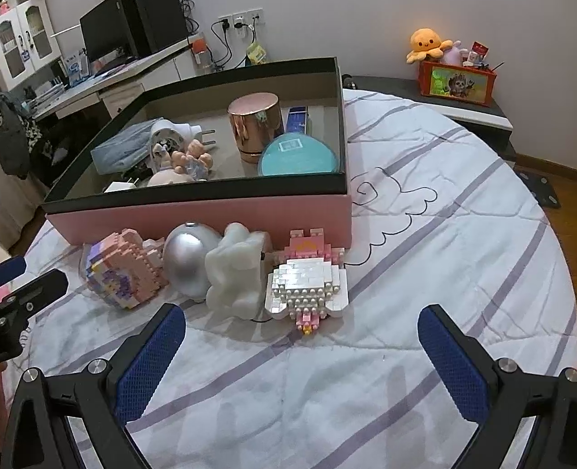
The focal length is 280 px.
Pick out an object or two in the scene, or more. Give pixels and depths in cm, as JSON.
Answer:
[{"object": "pink box", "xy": [196, 216], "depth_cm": 16.7}]

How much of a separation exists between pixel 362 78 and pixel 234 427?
1363 mm

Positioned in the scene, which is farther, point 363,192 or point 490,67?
point 490,67

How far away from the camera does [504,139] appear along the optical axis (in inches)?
32.19

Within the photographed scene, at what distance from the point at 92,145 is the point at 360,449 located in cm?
36.6

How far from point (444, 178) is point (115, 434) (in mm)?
248

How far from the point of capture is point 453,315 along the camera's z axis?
132mm

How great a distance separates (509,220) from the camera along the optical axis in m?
0.162

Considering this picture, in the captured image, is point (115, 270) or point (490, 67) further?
point (490, 67)

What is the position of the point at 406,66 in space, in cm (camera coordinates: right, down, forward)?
(55.1, -79.0, 105.9)

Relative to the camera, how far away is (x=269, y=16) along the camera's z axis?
3.430 feet

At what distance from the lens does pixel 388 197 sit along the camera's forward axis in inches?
7.77

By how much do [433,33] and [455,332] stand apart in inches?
47.62

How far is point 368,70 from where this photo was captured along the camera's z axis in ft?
3.740

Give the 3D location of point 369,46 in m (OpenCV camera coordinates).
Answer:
(0.367, -0.870, 1.041)

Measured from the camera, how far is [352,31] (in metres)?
1.010

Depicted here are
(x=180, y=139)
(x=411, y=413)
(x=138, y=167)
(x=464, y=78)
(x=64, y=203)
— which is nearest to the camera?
(x=411, y=413)

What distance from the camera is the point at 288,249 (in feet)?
0.538
